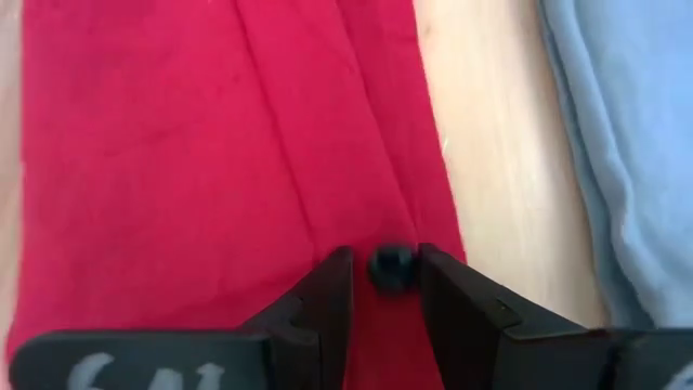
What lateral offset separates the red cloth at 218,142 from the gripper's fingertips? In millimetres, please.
54 millimetres left
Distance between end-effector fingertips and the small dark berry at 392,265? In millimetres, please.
5 millimetres
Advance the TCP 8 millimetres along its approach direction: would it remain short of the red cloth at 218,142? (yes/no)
yes
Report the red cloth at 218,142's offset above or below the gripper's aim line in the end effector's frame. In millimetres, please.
33 millimetres up
